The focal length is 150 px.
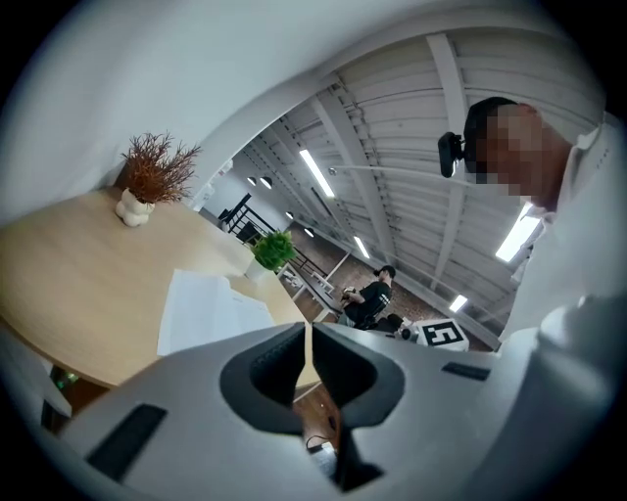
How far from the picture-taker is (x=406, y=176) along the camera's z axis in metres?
1.95

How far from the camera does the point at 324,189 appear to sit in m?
2.96

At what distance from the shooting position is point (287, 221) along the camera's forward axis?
211.91 inches

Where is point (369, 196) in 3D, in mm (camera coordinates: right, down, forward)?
(1109, -1010, 2587)

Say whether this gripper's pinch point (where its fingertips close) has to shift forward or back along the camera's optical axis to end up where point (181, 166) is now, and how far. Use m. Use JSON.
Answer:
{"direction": "forward", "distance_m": 0.203}

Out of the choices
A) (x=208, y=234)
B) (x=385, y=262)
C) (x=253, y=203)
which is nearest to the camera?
(x=208, y=234)

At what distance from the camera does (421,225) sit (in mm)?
2473

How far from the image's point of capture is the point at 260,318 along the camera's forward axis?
1.424 feet

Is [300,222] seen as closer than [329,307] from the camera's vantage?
No

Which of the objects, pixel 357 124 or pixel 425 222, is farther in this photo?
pixel 425 222

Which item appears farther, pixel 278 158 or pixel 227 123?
pixel 278 158

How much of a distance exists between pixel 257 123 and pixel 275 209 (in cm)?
416.8

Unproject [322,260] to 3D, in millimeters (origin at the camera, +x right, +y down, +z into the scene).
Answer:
(392, 357, 4782)

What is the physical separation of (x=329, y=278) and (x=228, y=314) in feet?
14.61

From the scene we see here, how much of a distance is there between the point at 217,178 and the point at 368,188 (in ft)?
8.05

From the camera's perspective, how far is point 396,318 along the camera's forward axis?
7.282 ft

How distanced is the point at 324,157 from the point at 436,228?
8.754ft

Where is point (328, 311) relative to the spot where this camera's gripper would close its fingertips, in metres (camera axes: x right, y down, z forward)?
(0.200, 0.665, 1.526)

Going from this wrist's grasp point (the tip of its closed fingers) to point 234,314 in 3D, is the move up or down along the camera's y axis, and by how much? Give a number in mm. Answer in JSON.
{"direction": "down", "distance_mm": 117}

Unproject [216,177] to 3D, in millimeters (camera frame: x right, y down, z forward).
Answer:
(-1268, -972, 1678)

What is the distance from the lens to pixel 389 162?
77.04 inches

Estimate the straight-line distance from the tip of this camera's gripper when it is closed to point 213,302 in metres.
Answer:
0.33

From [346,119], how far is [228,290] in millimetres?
2501

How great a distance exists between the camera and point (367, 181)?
7.878 feet

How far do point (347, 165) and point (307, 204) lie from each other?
2.69 m

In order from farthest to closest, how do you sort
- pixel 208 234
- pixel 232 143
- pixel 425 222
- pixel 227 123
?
pixel 425 222
pixel 232 143
pixel 227 123
pixel 208 234

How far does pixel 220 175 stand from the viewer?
1.76 metres
